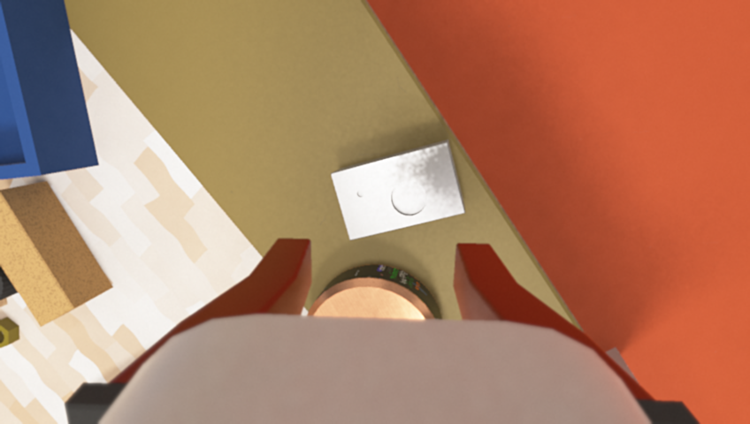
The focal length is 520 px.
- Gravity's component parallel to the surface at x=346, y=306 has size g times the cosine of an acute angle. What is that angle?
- 90°.
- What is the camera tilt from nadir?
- 15°.
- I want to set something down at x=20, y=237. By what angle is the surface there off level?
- 1°.
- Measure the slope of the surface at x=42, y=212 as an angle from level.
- 90°.
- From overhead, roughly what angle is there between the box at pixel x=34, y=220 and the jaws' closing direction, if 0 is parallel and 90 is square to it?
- 60°.
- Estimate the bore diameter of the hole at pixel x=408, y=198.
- 21 millimeters.
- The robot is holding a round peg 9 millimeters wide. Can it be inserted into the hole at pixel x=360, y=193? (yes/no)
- No.
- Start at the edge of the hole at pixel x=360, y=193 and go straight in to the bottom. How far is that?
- 3 millimeters.
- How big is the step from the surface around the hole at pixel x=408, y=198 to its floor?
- 6 millimeters.
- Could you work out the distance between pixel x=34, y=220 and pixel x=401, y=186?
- 236 millimeters.
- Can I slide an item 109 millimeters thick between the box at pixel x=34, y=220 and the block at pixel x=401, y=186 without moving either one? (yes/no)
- Yes.
